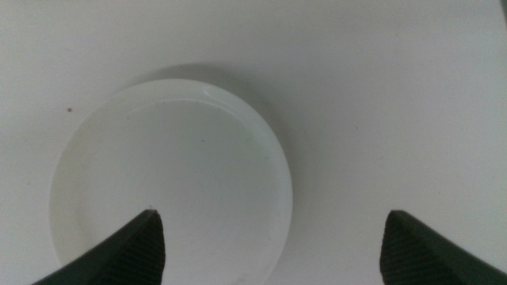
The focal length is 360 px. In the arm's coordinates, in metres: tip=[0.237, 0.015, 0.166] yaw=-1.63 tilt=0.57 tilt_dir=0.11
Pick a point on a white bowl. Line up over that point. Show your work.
White bowl: pixel (170, 178)
Spot straight below the gripper: (285, 225)
Gap right in the picture ≈ -0.091 m
Gap up in the picture ≈ 0.036 m
Picture right, in the arm's axes = (cos(yaw), sin(yaw)) = (cos(-1.63), sin(-1.63)) = (-0.059, -0.998)
Picture up, in the arm's axes = (-sin(yaw), cos(yaw)) = (0.998, -0.059)
Move = gap right * picture right + gap up * picture up = -0.091 * (-0.059, -0.998) + 0.036 * (0.998, -0.059) = (0.041, 0.089) m
Goal = tip + move = (0.237, 0.015) + (0.041, 0.089) = (0.278, 0.104) m
Length of the move = sqrt(0.041^2 + 0.089^2) = 0.098 m
Lined up to begin with (within 0.02 m)? 0.098 >= 0.02, so no
